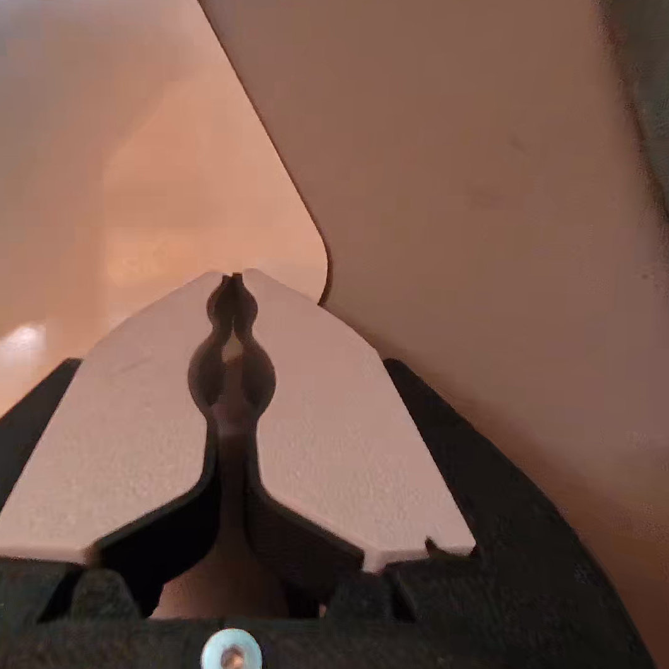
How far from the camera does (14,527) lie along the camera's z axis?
60mm

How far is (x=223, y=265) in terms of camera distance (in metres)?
0.15

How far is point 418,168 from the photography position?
15.5cm

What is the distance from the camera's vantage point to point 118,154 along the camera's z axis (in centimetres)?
14.8

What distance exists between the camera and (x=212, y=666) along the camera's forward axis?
5.1 cm

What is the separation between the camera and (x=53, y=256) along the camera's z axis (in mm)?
142

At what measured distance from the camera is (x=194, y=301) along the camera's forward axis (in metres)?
0.11

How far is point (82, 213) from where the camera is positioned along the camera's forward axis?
5.70 inches

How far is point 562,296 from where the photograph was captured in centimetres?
15.3
